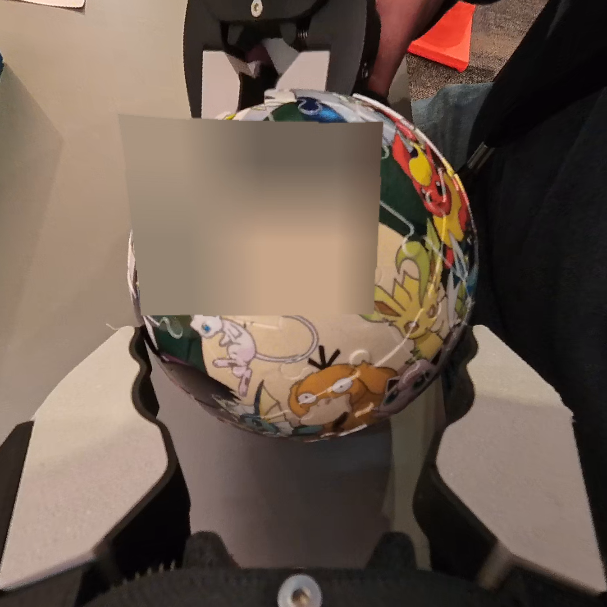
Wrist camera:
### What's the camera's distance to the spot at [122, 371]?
About 10 cm

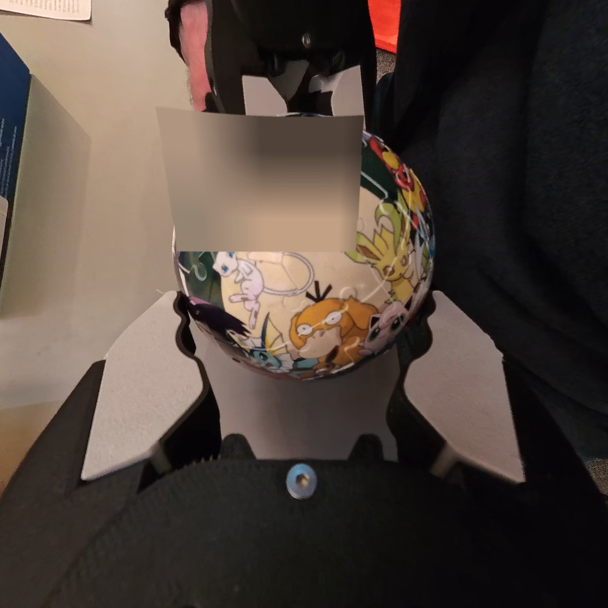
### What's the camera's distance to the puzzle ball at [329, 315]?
About 9 cm

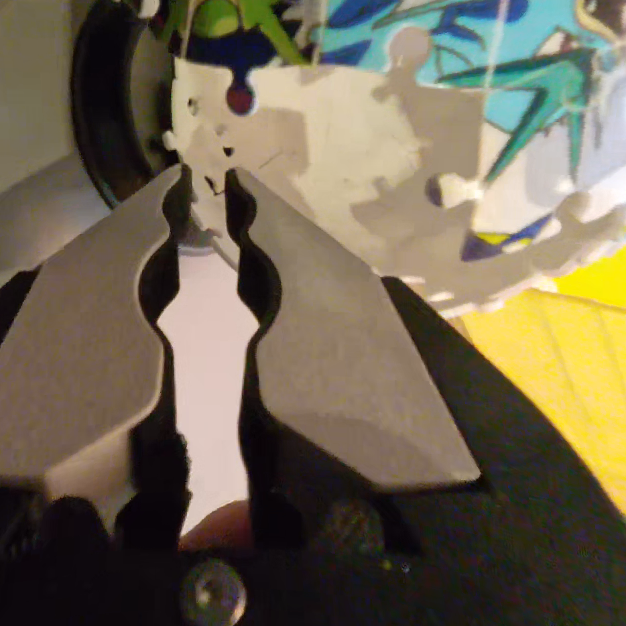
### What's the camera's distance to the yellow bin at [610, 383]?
About 35 cm

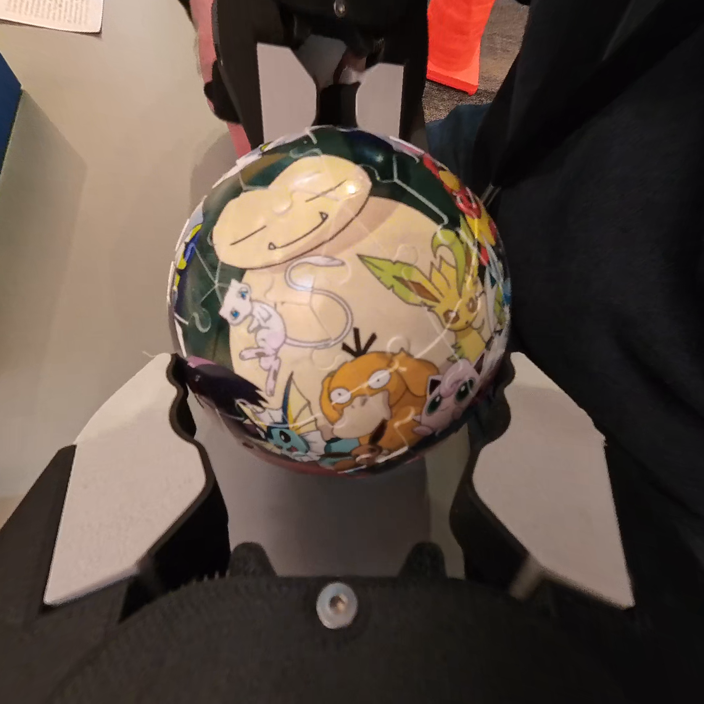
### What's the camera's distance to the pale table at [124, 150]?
About 22 cm

